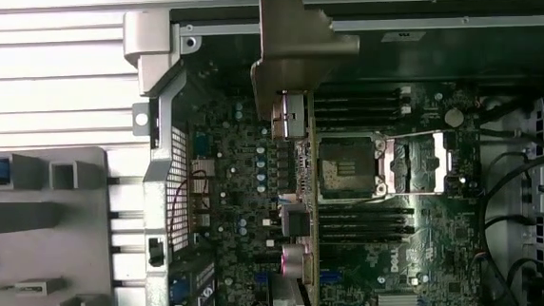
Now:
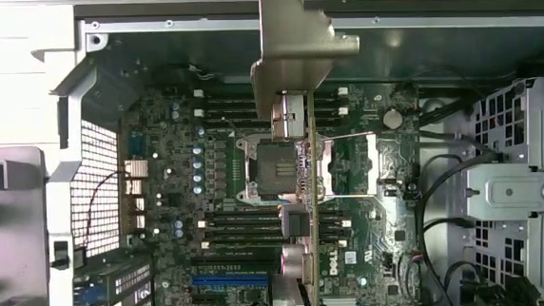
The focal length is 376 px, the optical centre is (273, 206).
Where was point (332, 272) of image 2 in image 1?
[393, 269]
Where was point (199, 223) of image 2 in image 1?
[263, 221]
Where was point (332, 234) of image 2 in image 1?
[394, 231]
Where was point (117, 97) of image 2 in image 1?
[193, 98]
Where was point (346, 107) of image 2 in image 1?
[409, 106]
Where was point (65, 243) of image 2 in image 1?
[160, 240]
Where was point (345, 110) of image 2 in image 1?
[408, 109]
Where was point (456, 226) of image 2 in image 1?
[515, 224]
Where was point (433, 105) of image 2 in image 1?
[492, 103]
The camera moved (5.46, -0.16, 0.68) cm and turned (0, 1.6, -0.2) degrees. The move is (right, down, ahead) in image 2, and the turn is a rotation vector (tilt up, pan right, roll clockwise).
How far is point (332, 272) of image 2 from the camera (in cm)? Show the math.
Same point in image 1: (393, 269)
Lens distortion: small
Without the rotation = (393, 269) rotated by (0, -1.6, 0.2) degrees = (381, 269)
Parallax in x = 381 − 332 = 49 px
Pixels from centre = 381 − 273 = 108 px
Depth = (focal length × move right − pixels from centre × move ahead) / parallax = (376 × 5.46 − 108 × 0.68) / 49 = (2052.96 − 73.44) / 49 = 1979.52 / 49 = 40.4 cm
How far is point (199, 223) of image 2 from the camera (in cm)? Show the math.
Same point in image 1: (263, 221)
Lens distortion: small
Without the rotation = (263, 221) rotated by (0, -1.6, 0.2) degrees = (252, 221)
Parallax in x = 252 − 199 = 53 px
Pixels from centre = 252 − 273 = -21 px
Depth = (focal length × move right − pixels from centre × move ahead) / parallax = (376 × 5.46 − (-21) × 0.68) / 53 = (2052.96 − (-14.28)) / 53 = 2067.24 / 53 = 39.0 cm
